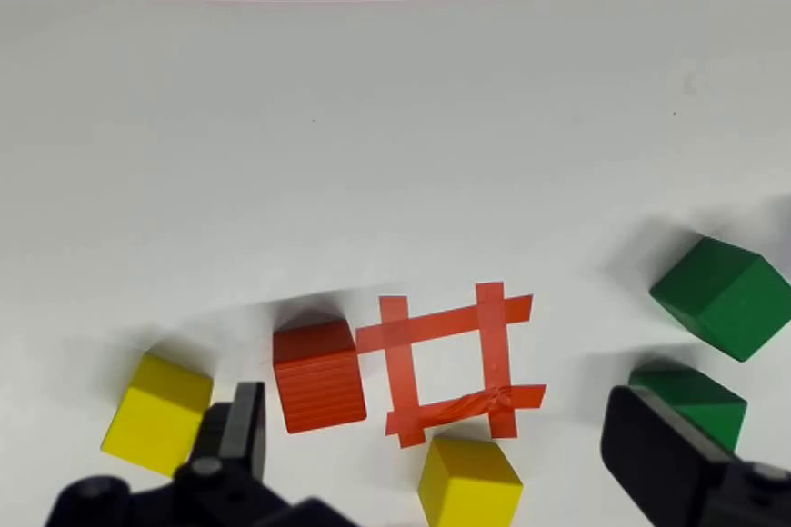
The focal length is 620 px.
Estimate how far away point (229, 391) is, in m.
0.42
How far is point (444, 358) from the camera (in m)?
0.42
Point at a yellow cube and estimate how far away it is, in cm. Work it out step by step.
Pixel: (149, 439)
Endpoints: (139, 464), (179, 366)
Size in pixels = sqrt((179 - 139)**2 + (464 - 366)**2) = 106 px
Actual size ~ 6.5 cm
Distance from the camera = focal length * actual size / size in pixels = 620 * 6.5 / 106 = 38.0 cm
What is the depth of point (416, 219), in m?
0.39
